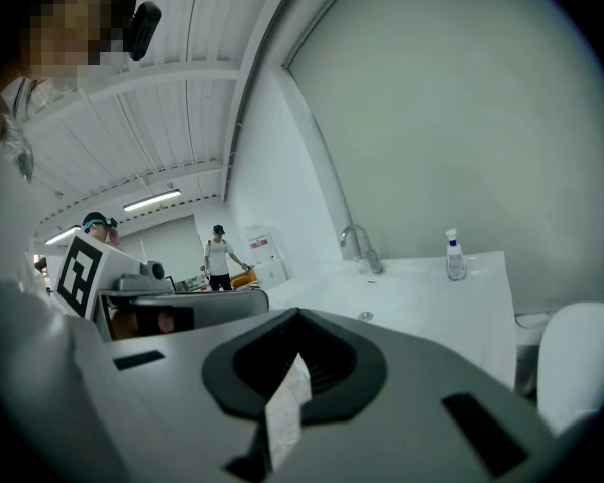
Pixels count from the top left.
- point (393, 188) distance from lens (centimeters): 66.2
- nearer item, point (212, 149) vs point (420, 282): point (420, 282)
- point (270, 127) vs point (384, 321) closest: point (384, 321)
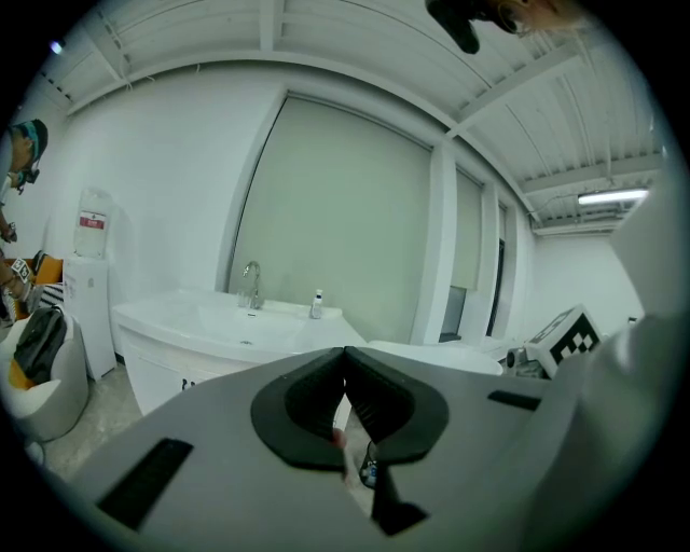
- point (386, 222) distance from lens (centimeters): 125.3
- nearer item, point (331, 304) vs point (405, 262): point (331, 304)
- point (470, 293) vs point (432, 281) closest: point (432, 281)
